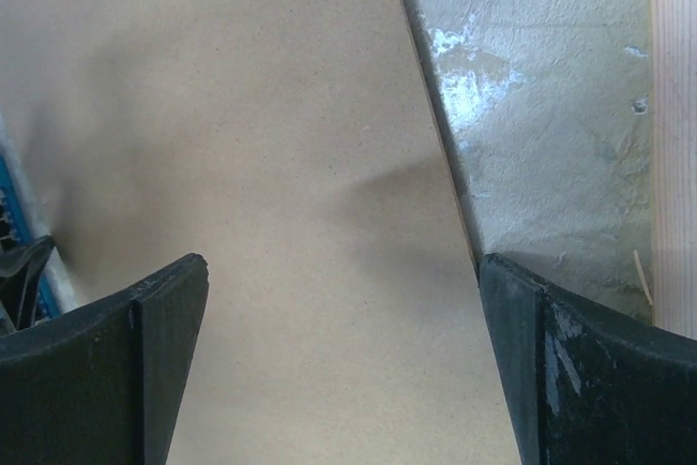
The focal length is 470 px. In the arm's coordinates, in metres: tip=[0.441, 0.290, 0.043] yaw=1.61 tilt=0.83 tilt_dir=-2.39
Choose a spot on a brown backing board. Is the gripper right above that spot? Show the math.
Brown backing board: pixel (205, 74)
Where the gripper would land: (385, 239)
Gap right in the picture ≈ -0.089 m
Gap up in the picture ≈ 0.058 m
Picture right, in the arm's axes = (cos(yaw), sin(yaw)) = (cos(1.61), sin(1.61)) = (-0.039, 0.999)
Picture up, in the arm's axes = (-sin(yaw), cos(yaw)) = (-0.999, -0.039)
Move = gap right * picture right + gap up * picture up = -0.089 * (-0.039, 0.999) + 0.058 * (-0.999, -0.039) = (-0.054, -0.091) m
New position = tip + move = (0.441, 0.290) + (-0.054, -0.091) = (0.387, 0.199) m
Distance to move = sqrt((-0.054)^2 + (-0.091)^2) = 0.106 m
Lined up (within 0.02 m)? 0.106 >= 0.02, so no
